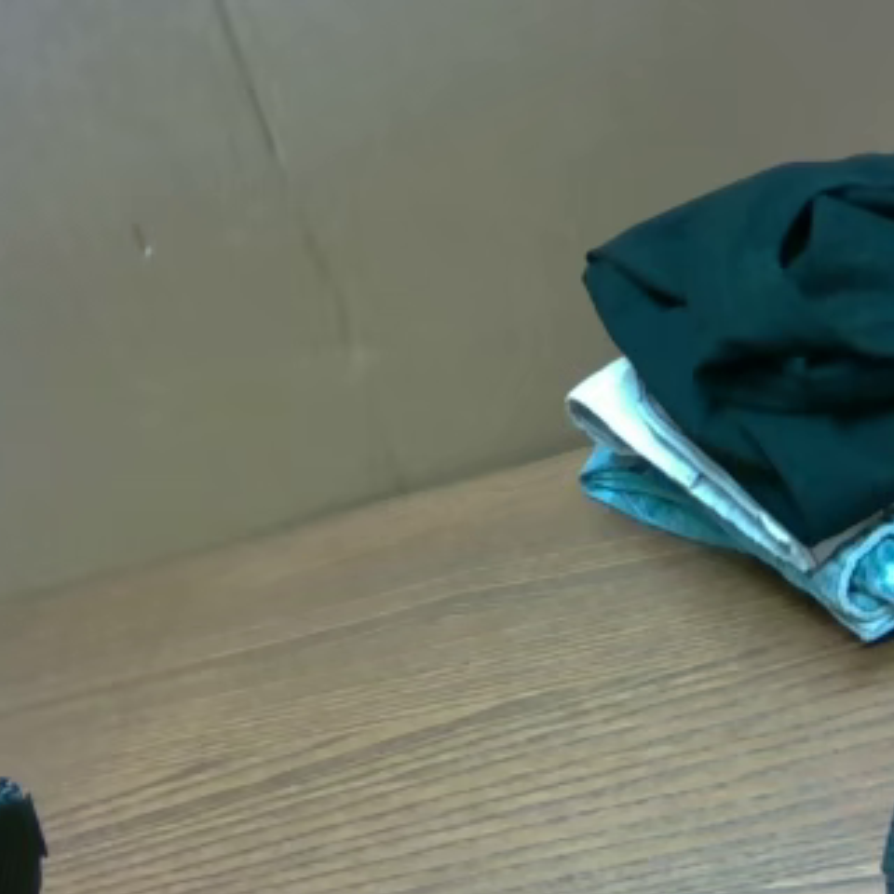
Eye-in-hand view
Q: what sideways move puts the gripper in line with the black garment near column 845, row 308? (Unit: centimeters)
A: Right 14.0 centimetres
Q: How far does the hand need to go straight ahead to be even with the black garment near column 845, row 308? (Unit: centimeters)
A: Approximately 26.2 centimetres
